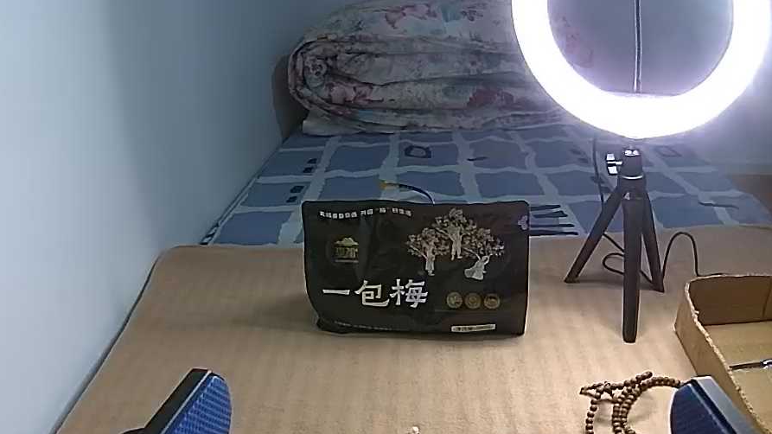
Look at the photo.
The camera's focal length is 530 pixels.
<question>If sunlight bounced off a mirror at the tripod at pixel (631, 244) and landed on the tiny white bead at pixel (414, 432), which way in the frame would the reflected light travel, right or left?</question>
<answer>Left.</answer>
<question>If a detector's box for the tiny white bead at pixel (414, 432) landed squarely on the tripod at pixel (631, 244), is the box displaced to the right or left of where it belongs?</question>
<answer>Right.</answer>
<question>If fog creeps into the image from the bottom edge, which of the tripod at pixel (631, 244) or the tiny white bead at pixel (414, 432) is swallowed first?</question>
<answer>The tiny white bead.</answer>
